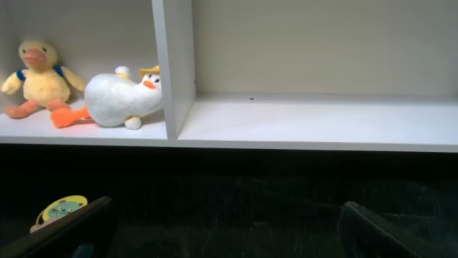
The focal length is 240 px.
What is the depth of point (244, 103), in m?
0.432
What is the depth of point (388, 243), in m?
0.069
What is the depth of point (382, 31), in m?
0.418
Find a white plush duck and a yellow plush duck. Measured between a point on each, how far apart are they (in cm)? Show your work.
White plush duck: pixel (122, 100), depth ≈ 31.5 cm
Yellow plush duck: pixel (46, 90), depth ≈ 38.1 cm
Gap across the image ≈ 15.6 cm
Depth gap = 38.1 − 31.5 = 6.6 cm
Straight-line distance = √(gap across the image² + depth gap²) = √(15.6² + 6.6²) = 16.9 cm
